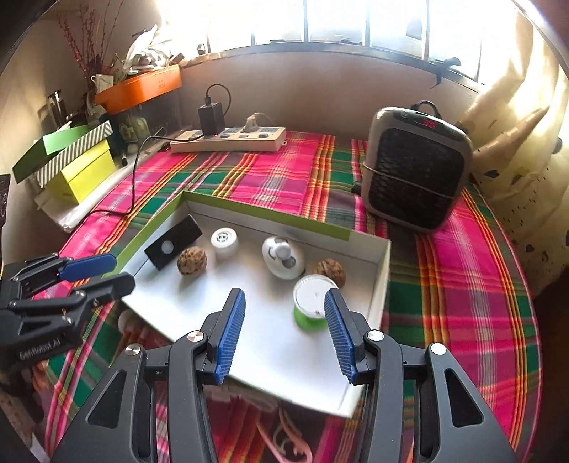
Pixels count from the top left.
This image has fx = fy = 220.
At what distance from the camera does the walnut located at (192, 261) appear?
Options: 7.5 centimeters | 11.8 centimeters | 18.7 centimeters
18.7 centimeters
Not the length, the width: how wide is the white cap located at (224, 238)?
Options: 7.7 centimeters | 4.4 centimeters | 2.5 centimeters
2.5 centimeters
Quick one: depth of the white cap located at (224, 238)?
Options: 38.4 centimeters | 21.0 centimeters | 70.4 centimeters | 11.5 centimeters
21.0 centimeters
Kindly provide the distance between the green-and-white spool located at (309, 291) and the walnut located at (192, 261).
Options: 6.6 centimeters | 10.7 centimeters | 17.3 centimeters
10.7 centimeters
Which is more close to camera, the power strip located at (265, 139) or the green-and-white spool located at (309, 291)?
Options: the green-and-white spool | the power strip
the green-and-white spool
